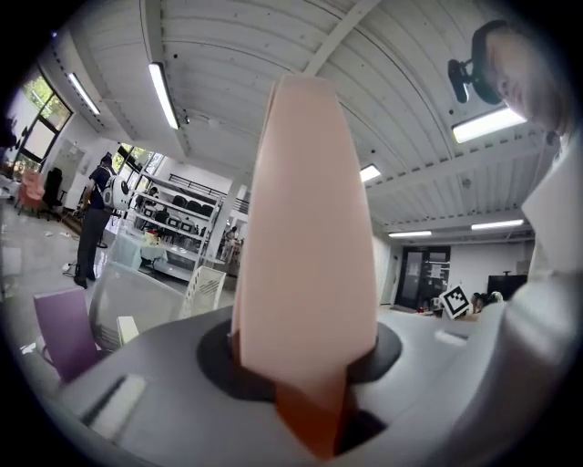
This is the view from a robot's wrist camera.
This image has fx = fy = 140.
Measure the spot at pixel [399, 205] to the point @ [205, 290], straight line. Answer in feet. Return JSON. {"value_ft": 12.2}
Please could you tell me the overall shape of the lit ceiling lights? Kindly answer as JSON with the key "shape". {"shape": "long, narrow rectangle"}
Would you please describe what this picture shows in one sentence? A fisheye camera looks past a large pale pink finger-like part over a grey surface into a bright indoor workspace, with a person standing on the left, white shelving behind, and another person partly visible on the right.
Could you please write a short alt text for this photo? A wide-angle view of a workshop-like room with a pale pink gripper part in the foreground and people nearby.
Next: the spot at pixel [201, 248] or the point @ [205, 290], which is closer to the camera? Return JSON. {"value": "point @ [205, 290]"}
